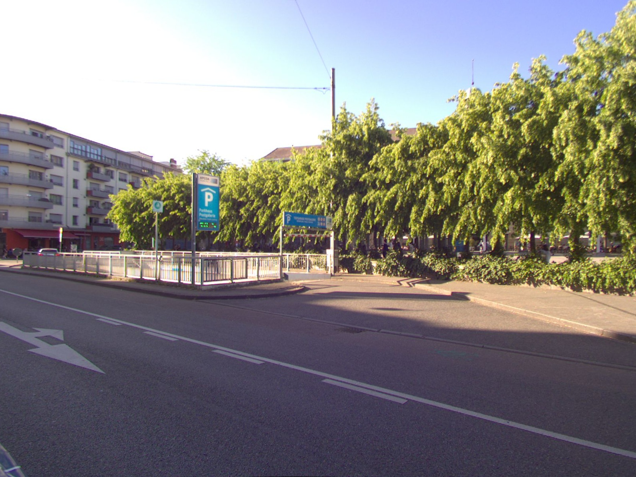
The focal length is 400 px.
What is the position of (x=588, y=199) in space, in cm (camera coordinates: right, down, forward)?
(792, -112, 1211)

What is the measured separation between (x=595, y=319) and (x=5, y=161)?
2455 inches

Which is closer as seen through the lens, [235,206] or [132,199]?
[235,206]

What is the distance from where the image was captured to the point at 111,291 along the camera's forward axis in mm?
14265

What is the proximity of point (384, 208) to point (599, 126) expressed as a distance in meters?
8.15

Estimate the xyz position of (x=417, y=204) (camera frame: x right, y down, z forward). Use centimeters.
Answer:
(408, -134, 1650)

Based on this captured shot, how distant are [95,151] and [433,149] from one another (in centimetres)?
6422

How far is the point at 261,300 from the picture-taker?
11.7 meters

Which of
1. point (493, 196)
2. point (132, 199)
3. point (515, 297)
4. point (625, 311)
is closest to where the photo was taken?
point (625, 311)

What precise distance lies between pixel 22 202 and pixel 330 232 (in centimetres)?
4964

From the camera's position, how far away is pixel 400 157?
1817 centimetres

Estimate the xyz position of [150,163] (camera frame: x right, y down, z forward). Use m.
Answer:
(-33.37, -14.53, 77.17)

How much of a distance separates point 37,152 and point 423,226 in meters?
58.4

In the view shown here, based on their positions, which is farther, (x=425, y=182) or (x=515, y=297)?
(x=425, y=182)

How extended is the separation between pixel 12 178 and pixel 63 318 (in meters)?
55.9

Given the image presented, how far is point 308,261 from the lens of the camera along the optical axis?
66.8 ft

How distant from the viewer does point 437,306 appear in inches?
416

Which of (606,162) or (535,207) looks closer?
(606,162)

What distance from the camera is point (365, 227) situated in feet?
62.4

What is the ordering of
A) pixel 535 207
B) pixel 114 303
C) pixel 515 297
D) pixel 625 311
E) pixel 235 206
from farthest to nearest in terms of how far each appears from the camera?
pixel 235 206
pixel 535 207
pixel 515 297
pixel 114 303
pixel 625 311

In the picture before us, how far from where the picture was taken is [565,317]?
28.1ft

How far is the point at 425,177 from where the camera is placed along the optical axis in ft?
54.2

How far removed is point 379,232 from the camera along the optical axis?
23012 mm
